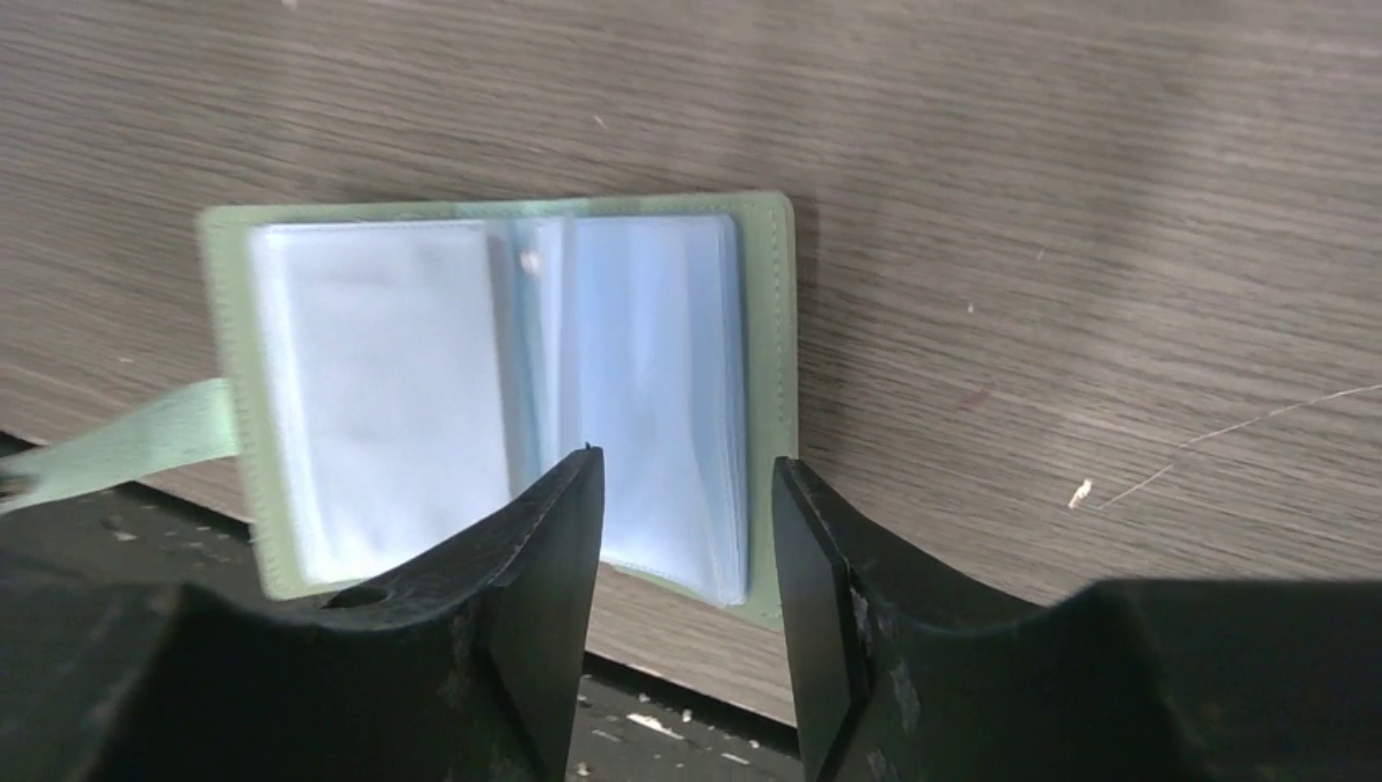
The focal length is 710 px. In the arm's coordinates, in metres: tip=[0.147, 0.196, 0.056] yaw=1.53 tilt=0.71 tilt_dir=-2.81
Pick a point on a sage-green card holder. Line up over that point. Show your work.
Sage-green card holder: at (458, 338)
Going straight down, the gripper lands at: (719, 434)
Offset right in the image ≈ -0.065 m
Offset up in the image ≈ 0.022 m
Image right, in the arm's axes = (cos(yaw), sin(yaw)) = (cos(1.53), sin(1.53)) = (0.041, 0.999)
Image up, in the arm's axes = (-sin(yaw), cos(yaw)) = (-0.999, 0.041)
Move = offset right × image right + offset up × image up = -0.065 × (0.041, 0.999) + 0.022 × (-0.999, 0.041) = (-0.025, -0.064) m
New position = tip + move = (0.147, 0.196) + (-0.025, -0.064) = (0.122, 0.132) m
Distance to move = √((-0.025)² + (-0.064)²) = 0.069 m
Lined up before moving (within 0.02 m)? 0.069 ≥ 0.02, so no
